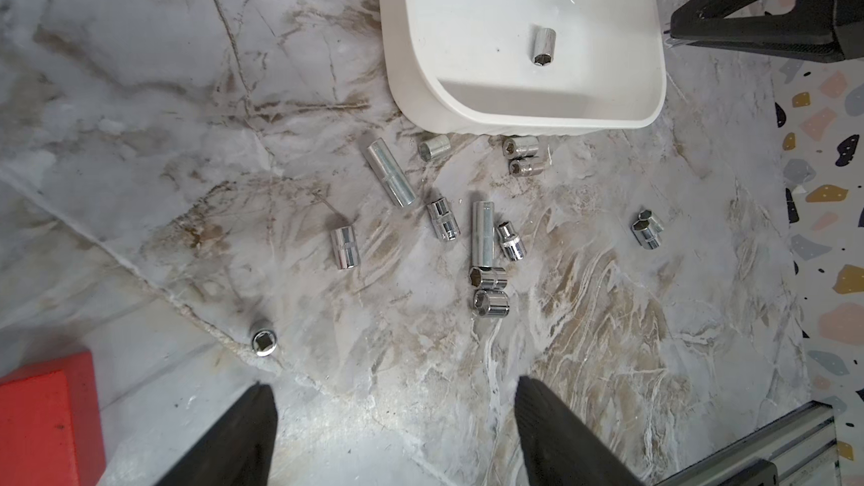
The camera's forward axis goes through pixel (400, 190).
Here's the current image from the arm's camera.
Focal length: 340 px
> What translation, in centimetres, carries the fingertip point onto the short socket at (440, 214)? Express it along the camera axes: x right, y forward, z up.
3.2, 15.3, 4.5
